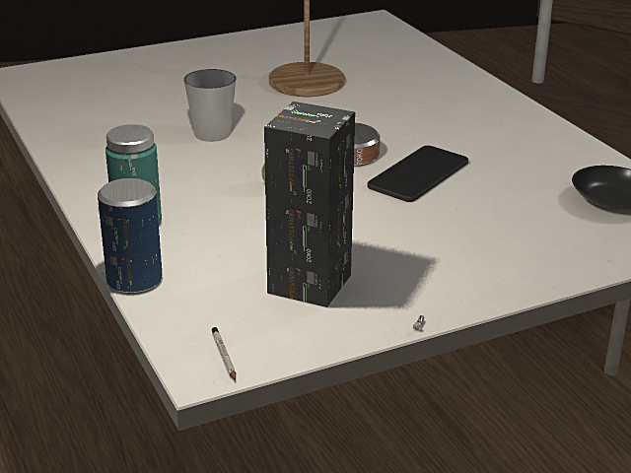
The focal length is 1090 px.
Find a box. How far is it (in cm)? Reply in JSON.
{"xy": [309, 201], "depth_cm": 119.4}
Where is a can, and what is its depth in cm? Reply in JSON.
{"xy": [130, 235], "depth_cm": 123.3}
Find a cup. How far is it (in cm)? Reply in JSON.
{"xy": [211, 102], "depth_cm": 159.8}
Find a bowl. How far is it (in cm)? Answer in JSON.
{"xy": [604, 185], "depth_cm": 151.2}
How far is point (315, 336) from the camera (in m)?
1.204
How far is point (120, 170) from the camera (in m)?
1.349
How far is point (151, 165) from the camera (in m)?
1.359
